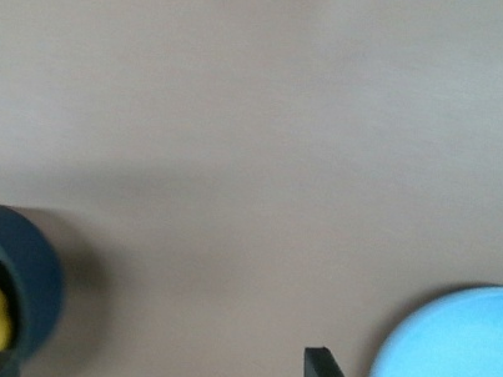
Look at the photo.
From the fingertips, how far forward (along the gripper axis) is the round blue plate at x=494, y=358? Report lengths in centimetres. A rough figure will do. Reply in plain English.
I'd say 21 cm.

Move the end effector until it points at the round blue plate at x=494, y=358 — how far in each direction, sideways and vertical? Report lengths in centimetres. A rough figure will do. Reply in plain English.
Move 26 cm right and 11 cm down.

